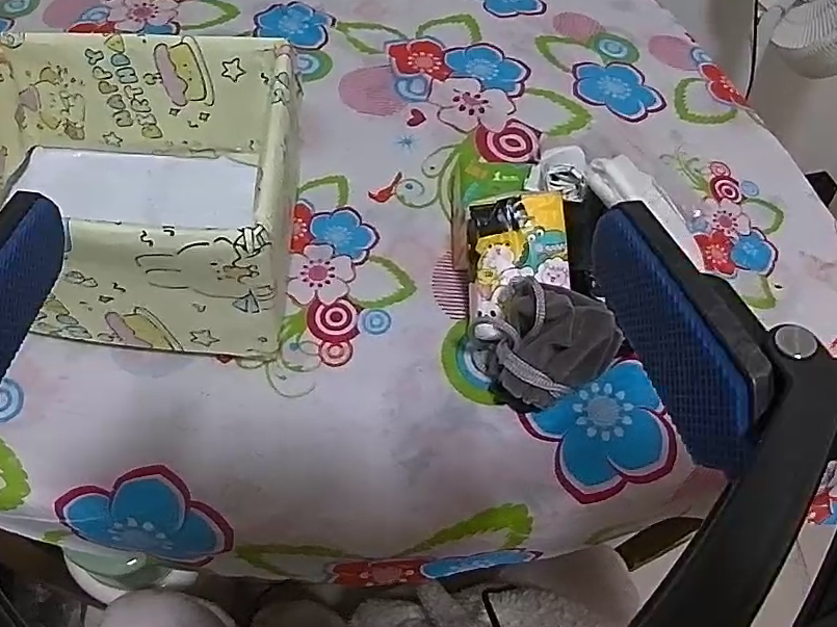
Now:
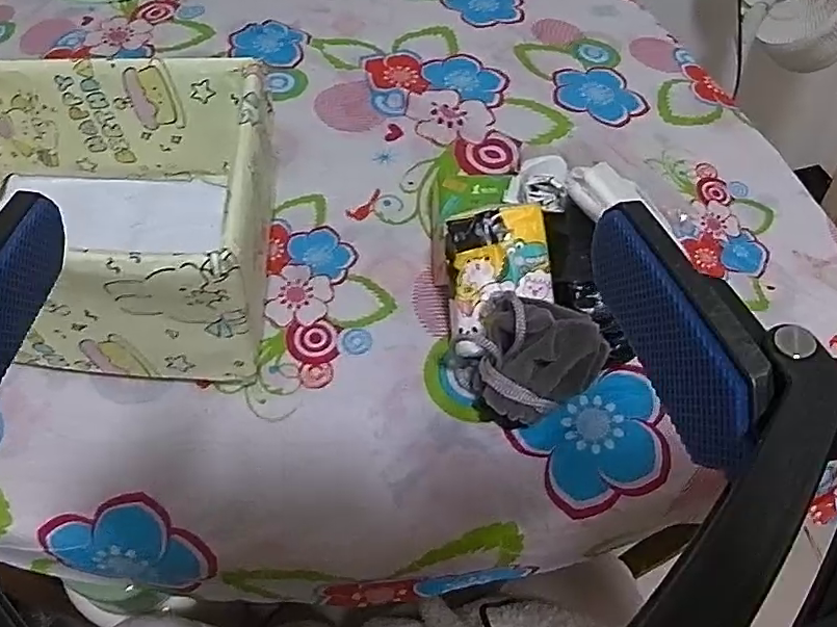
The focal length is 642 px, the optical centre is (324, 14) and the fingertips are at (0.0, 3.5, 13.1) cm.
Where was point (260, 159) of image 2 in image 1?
[289, 139]
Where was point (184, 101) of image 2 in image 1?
[214, 78]
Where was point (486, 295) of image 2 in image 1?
[505, 280]
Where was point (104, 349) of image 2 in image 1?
[129, 322]
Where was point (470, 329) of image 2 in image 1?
[489, 312]
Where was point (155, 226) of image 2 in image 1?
[173, 203]
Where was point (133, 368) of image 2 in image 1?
[156, 341]
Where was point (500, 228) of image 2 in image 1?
[522, 214]
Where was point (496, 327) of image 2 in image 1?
[515, 311]
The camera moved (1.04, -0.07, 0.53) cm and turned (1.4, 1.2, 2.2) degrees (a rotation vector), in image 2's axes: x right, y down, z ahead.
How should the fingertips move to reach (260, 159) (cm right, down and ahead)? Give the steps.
Same point in image 1: (289, 139)
Lens distortion: too large to triangulate
Estimated depth ≈ 31.9 cm
Right of the camera ≈ -3.2 cm
Down from the camera ≈ 7.4 cm
Offset = (right, down, depth) - fingertips = (-3.2, 7.4, 31.9) - (0.0, 3.5, 13.1) = (-3.2, 3.9, 18.8) cm
Is that point where the fingertips would close? no
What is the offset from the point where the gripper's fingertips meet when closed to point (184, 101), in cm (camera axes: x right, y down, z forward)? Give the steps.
Same point in image 1: (214, 78)
Lens distortion: too large to triangulate
Estimated depth ≈ 36.5 cm
Right of the camera ≈ -8.1 cm
Down from the camera ≈ 5.1 cm
Offset = (right, down, depth) - fingertips = (-8.1, 5.1, 36.5) - (0.0, 3.5, 13.1) = (-8.1, 1.6, 23.4) cm
Is that point where the fingertips would close? no
